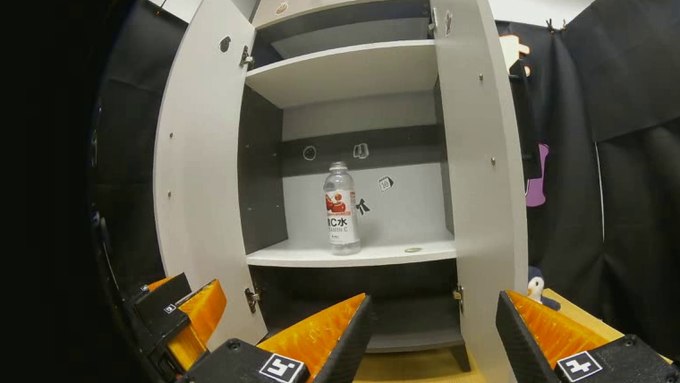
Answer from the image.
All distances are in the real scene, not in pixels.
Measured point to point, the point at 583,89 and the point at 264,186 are 128.9 centimetres apart.
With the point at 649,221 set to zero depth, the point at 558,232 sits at 33.5 centimetres.
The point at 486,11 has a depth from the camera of 17.9 centimetres.
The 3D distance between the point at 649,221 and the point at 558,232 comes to 40.5 centimetres.
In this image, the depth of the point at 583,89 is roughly 69.8 centimetres.
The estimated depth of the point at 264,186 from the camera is 75.4 centimetres.
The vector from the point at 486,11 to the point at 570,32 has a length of 115.5 centimetres.
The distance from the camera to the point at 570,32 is 65.1 centimetres.
